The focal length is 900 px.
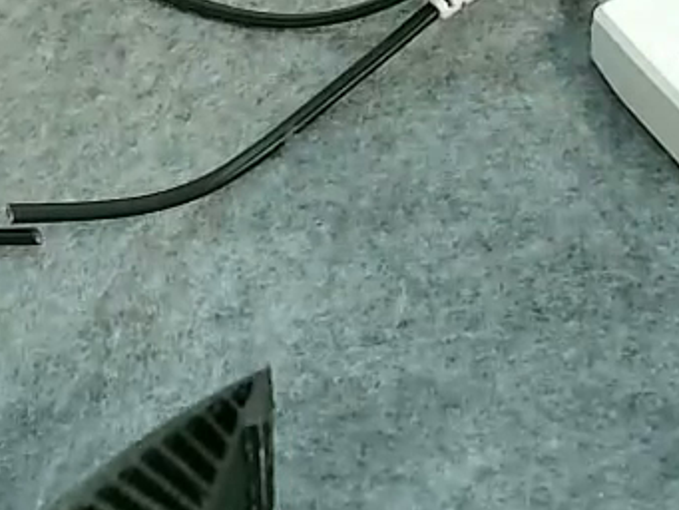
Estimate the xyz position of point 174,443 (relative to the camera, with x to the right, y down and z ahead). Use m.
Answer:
(-0.021, 0.023, 0.111)

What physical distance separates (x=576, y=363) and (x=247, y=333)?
0.246 ft

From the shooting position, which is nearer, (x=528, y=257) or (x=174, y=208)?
(x=528, y=257)

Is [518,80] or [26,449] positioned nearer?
[26,449]

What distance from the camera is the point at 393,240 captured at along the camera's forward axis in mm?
218

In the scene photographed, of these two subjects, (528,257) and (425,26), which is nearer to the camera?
(528,257)

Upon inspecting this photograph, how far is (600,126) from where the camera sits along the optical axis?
0.732 ft

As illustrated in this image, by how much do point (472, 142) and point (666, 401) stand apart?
78mm

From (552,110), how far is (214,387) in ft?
0.354

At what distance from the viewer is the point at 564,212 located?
214mm

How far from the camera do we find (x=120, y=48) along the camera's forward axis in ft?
0.856

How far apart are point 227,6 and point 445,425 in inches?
5.38

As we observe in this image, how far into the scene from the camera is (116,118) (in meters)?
0.249

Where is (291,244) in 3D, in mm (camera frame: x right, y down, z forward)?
(-12, -3, 222)

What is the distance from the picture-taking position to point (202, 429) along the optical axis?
4.50 inches

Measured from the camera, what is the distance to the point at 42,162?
0.808 feet

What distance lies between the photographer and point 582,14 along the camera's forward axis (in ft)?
0.788
